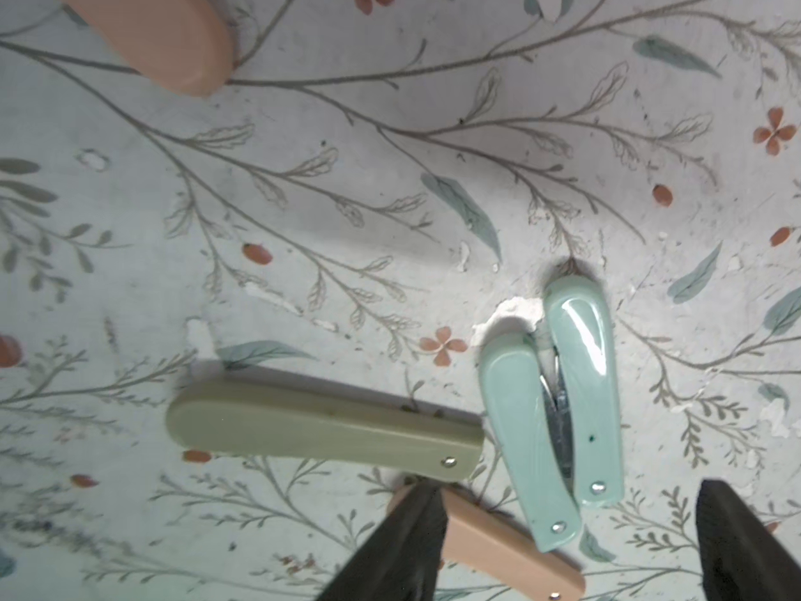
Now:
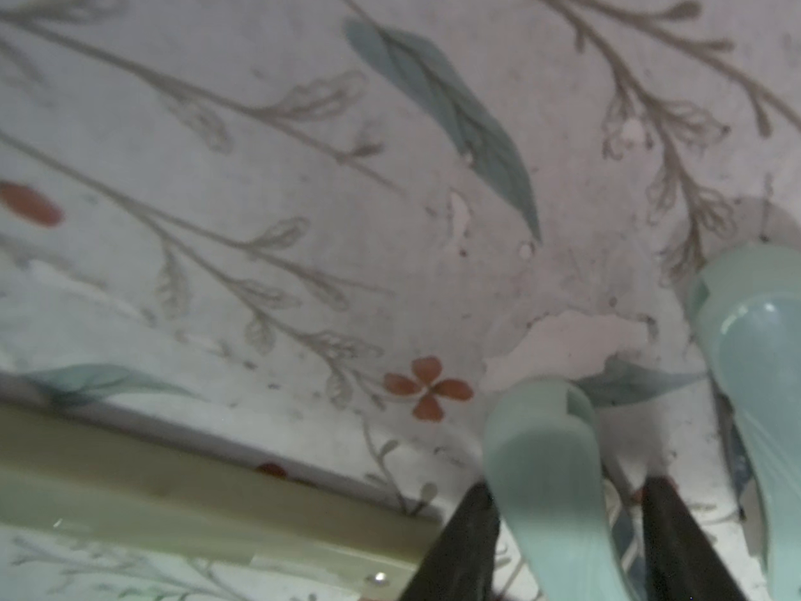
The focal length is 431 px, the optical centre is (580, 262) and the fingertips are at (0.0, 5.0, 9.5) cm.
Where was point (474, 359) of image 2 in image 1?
[468, 326]
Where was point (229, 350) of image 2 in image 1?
[338, 328]
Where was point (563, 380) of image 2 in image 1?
[514, 336]
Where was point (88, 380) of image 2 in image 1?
[253, 351]
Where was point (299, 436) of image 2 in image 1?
[367, 381]
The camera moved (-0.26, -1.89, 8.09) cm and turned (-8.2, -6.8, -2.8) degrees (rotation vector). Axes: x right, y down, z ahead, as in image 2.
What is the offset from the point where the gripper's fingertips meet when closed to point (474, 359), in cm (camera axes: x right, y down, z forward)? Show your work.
Same point in image 1: (468, 326)
Lens distortion: small
Corrected for the turn = (468, 326) rotated by (8.2, 6.8, 2.8) degrees = (521, 259)
Disparity in y = 259 - 359 = -100 px
Pixels from centre = 259 - 262 = -3 px
Depth = (focal length * move down - pixels from centre * move ahead) / disparity = (431 * (-1.89) - (-3) * 8.09) / (-100) = (-814.59 - (-24.27)) / (-100) = -790.32 / (-100) = 7.9 cm
Right of the camera = (x - centre x) * depth / focal length = (474 - 580) * 7.9 / 431 = -1.9 cm
Down from the camera = (y - centre y) * depth / focal length = (359 - 262) * 7.9 / 431 = 1.8 cm
Offset = (right, down, depth) - fingertips = (-1.9, 1.8, 7.9) - (0.0, 5.0, 9.5) = (-1.9, -3.2, -1.6) cm
Between the fingers? no
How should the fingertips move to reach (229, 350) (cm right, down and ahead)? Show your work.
Same point in image 1: (338, 328)
Lens distortion: small
Corrected for the turn = (338, 328) rotated by (8.2, 6.8, 2.8) degrees = (402, 254)
Disparity in x = 402 - 229 = 173 px
Pixels from centre = 402 - 580 = -178 px
Depth = (focal length * move right - pixels from centre * move ahead) / disparity = (431 * (-0.26) - (-178) * 8.09) / 173 = (-112.06 - (-1440.02)) / 173 = 1327.96 / 173 = 7.7 cm
Right of the camera = (x - centre x) * depth / focal length = (229 - 580) * 7.7 / 431 = -6.3 cm
Down from the camera = (y - centre y) * depth / focal length = (350 - 262) * 7.7 / 431 = 1.6 cm
Offset = (right, down, depth) - fingertips = (-6.3, 1.6, 7.7) - (0.0, 5.0, 9.5) = (-6.3, -3.4, -1.8) cm
Between the fingers? no
